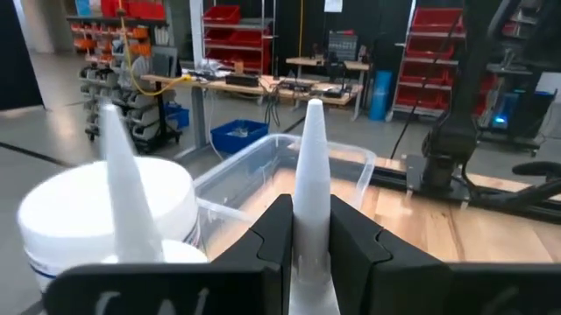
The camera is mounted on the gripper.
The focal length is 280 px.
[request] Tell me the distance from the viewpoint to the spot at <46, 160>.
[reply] ~257 centimeters
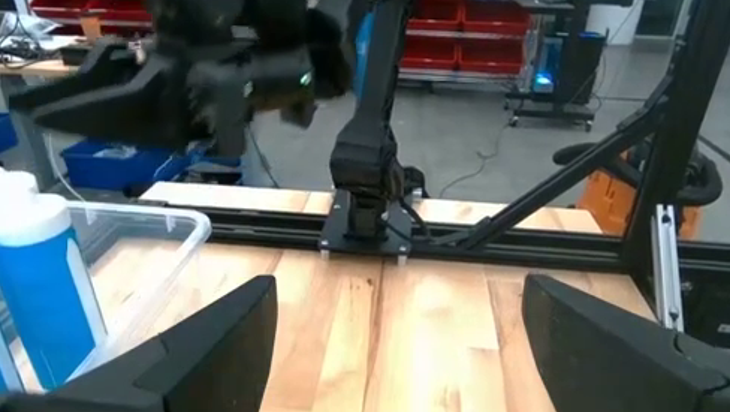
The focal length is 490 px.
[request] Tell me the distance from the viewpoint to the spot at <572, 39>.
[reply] ~352 centimeters
